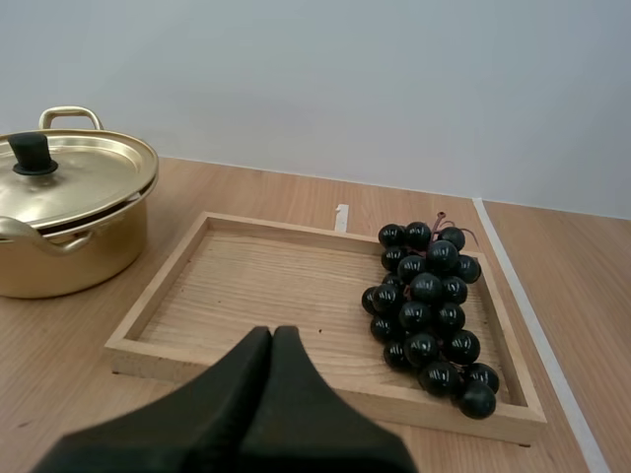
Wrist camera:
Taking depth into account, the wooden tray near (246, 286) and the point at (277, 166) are 8.8 inches apart.
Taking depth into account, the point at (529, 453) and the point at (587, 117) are 13.9 inches apart.
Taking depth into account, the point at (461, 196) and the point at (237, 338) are 13.4 inches apart.
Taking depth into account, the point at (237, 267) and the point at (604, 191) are 17.1 inches apart.
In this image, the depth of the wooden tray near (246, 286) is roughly 12.0 inches.
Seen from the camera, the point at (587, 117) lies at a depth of 16.0 inches.
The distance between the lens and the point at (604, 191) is 17.7 inches.
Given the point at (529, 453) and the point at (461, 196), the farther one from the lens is the point at (461, 196).
